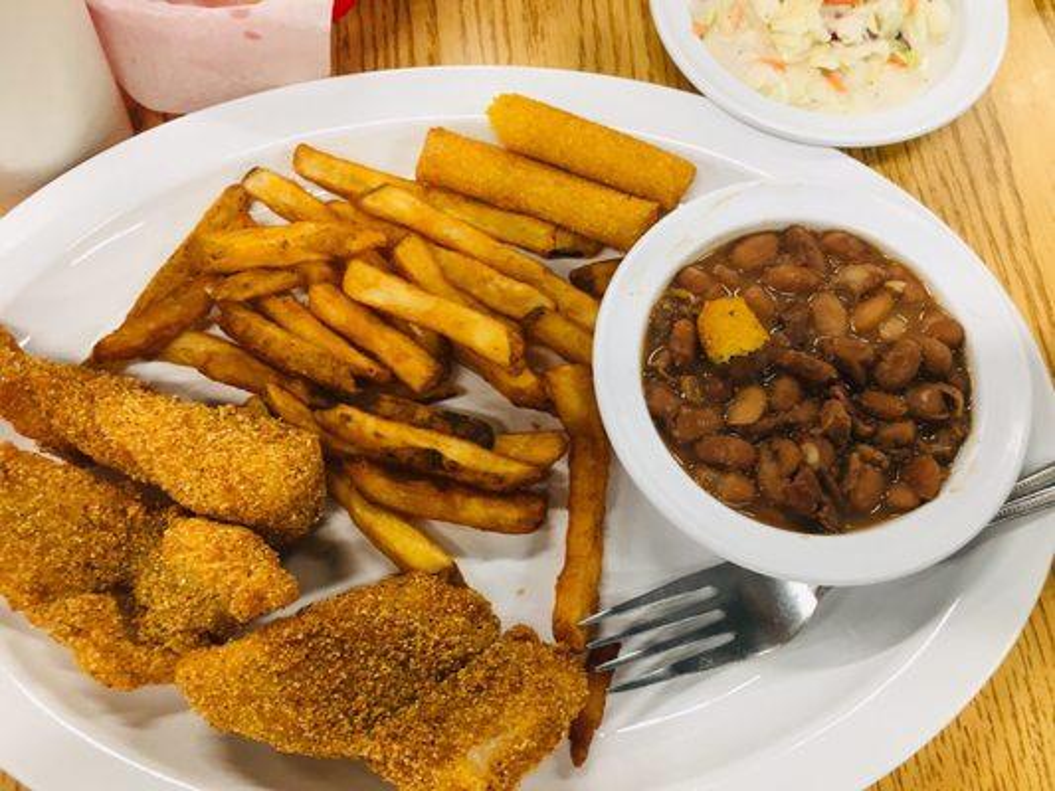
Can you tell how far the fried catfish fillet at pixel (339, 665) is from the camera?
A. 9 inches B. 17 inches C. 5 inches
B
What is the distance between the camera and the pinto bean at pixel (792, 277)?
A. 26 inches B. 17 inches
B
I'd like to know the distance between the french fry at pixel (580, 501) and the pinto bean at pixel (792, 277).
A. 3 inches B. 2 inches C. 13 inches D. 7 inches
A
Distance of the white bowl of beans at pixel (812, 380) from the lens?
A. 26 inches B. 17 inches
B
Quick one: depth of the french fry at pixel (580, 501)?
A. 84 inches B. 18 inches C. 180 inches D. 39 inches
B
